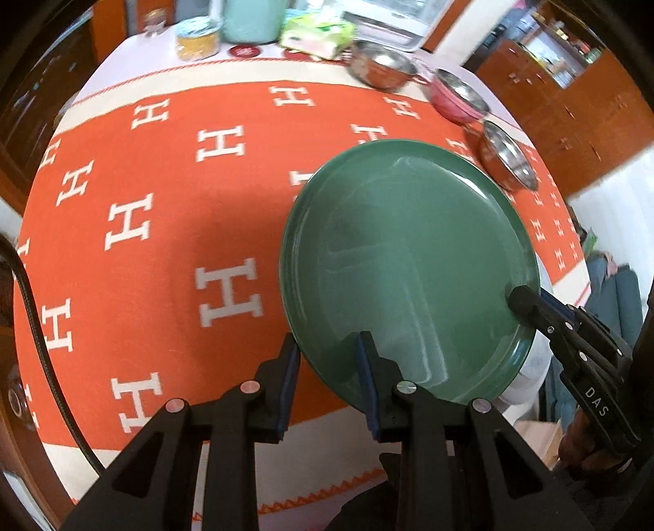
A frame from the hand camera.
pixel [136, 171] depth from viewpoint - 17.2 centimeters
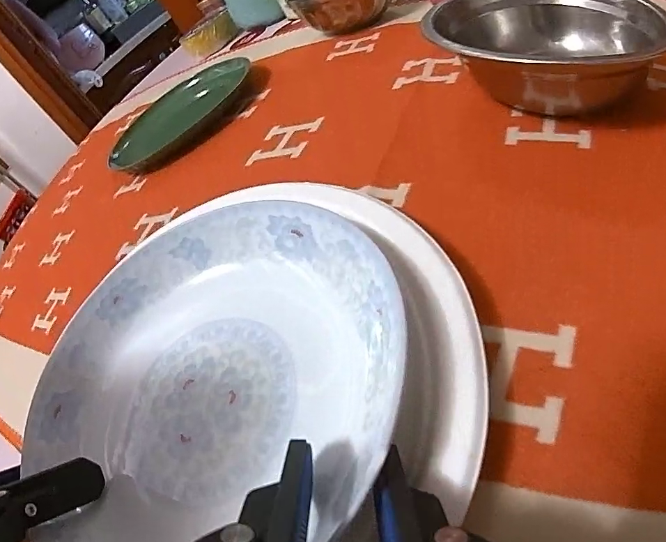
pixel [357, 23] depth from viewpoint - 37.3 centimeters
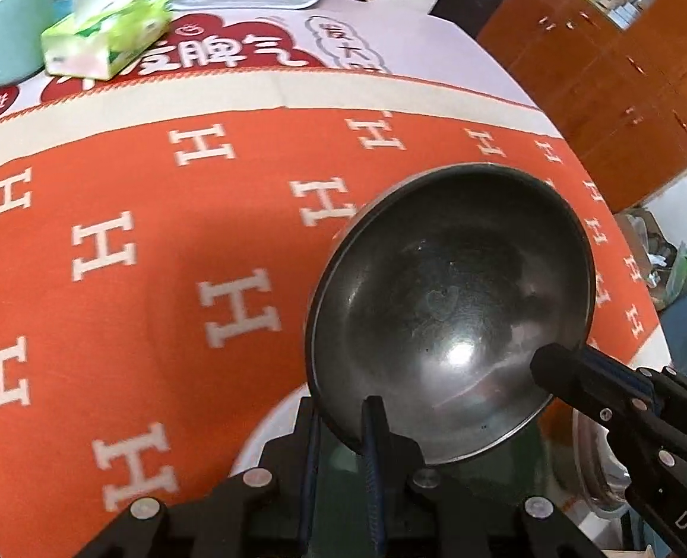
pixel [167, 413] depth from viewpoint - 18.3 centimeters
